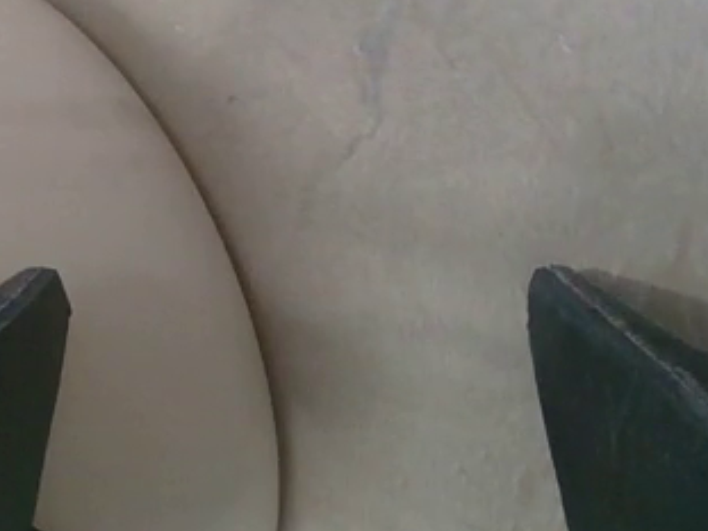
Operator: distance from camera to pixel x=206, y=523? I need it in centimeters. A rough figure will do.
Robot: ~19 centimeters
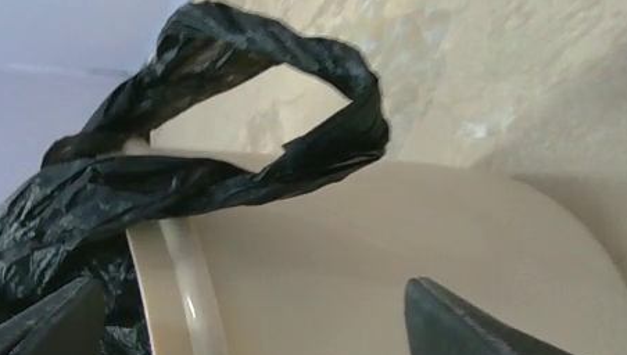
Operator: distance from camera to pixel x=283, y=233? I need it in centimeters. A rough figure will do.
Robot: ~20 centimeters
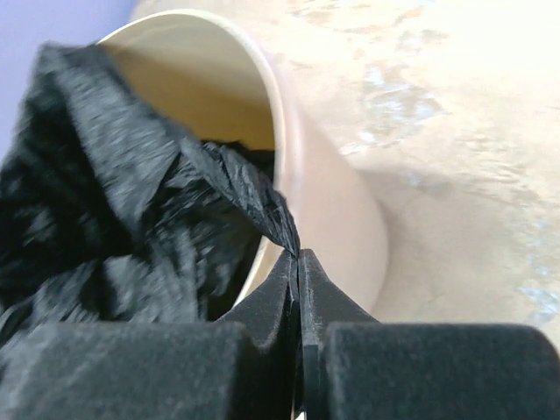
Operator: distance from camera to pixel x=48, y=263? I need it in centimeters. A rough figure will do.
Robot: ~27 centimeters
